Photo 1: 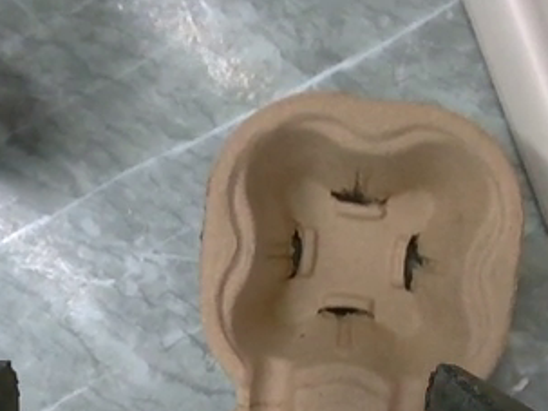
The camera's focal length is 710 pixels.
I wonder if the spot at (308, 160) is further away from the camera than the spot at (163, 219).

no

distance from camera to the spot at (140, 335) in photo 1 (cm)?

31.2 centimeters

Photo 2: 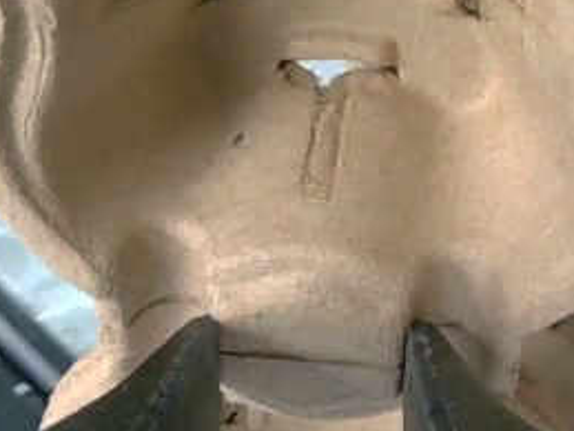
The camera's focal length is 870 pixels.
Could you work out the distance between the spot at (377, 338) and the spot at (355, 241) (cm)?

1.6 centimeters

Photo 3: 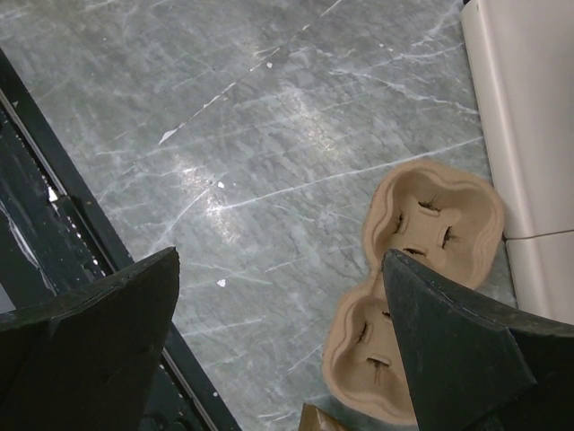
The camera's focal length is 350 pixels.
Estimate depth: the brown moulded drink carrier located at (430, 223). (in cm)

32.8 centimeters

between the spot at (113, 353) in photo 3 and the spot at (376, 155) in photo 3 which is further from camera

the spot at (376, 155) in photo 3

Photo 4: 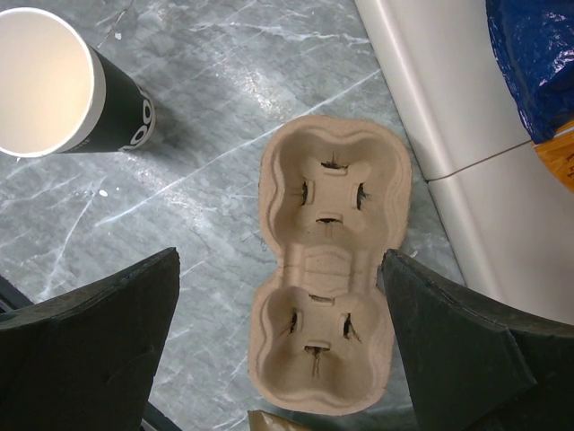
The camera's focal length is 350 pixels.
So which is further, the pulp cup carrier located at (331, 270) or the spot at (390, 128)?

the spot at (390, 128)

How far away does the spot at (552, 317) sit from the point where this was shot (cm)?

28.3 centimeters

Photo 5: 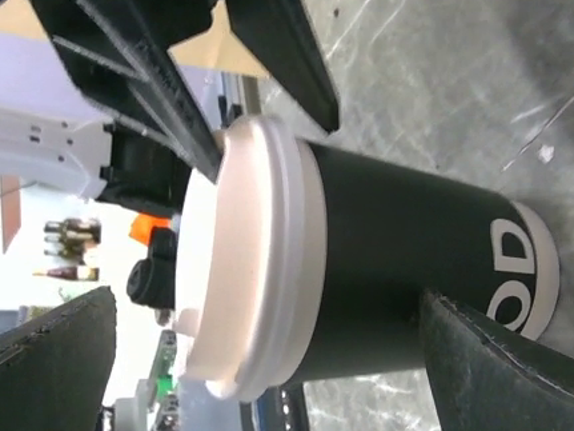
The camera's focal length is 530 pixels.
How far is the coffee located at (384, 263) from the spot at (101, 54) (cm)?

11.2 centimeters

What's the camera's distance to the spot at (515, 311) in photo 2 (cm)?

13.4 centimeters

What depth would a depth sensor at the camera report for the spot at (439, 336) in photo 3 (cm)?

9.3 centimeters

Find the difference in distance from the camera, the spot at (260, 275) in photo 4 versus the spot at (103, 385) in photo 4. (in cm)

23.5 centimeters

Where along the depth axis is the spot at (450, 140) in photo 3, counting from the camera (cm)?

35.6 centimeters

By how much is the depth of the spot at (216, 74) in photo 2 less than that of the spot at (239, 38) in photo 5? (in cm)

3.9 centimeters

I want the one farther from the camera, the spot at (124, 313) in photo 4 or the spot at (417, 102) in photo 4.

the spot at (417, 102) in photo 4

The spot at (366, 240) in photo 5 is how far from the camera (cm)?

14.2 centimeters

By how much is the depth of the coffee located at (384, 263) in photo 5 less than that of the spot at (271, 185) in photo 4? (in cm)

10.3 centimeters

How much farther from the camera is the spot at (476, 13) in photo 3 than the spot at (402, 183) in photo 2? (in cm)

18.2 centimeters

